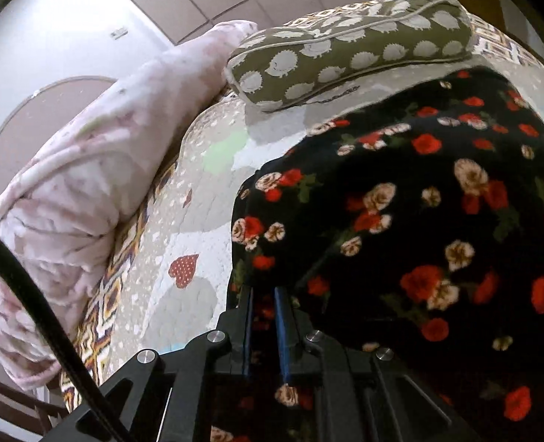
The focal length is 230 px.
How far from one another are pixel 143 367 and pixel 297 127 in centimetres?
29.2

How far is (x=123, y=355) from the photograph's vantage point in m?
0.216

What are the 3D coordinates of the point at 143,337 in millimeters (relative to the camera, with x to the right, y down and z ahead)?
(-153, 139, 215)

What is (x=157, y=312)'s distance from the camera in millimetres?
226

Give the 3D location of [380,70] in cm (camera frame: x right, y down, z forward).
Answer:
(16.1, -22.2, 25.2)

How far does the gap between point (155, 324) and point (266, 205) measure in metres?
0.205

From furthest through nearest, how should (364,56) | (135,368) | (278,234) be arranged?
1. (364,56)
2. (278,234)
3. (135,368)

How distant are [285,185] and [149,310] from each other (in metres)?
0.230

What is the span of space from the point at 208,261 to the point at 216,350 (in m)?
0.172

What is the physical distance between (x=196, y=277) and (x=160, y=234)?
117 millimetres

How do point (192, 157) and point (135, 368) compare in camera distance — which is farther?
point (192, 157)

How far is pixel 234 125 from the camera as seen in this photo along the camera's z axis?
14.49 inches

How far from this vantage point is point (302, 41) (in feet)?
0.756

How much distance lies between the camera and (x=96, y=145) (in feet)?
0.920

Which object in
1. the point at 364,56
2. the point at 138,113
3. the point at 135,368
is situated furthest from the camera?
the point at 138,113

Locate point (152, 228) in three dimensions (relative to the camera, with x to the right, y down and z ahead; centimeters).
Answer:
(-18.7, 1.1, 32.1)

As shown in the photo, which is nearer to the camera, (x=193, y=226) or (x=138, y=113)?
(x=193, y=226)

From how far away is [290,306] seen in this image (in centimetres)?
9.5

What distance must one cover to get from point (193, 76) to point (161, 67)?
85 mm

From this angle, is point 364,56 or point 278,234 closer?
point 278,234

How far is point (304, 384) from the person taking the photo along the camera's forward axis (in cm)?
6.0

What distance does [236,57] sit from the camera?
0.254 meters

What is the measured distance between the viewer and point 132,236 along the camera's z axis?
1.202ft
